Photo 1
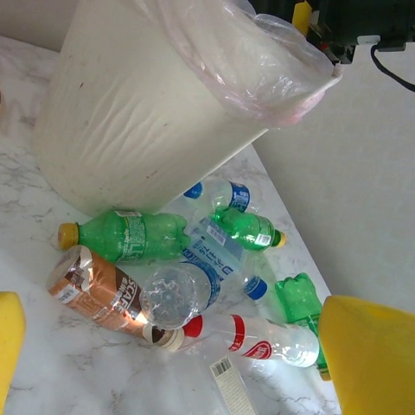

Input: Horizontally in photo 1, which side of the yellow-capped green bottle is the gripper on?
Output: right
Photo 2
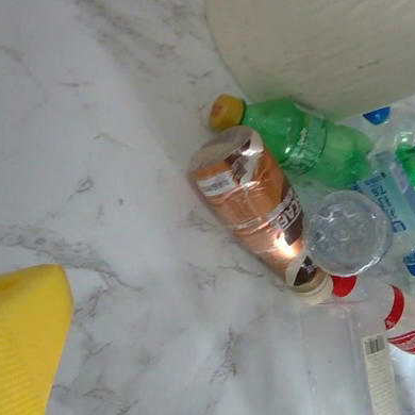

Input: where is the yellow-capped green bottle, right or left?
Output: right
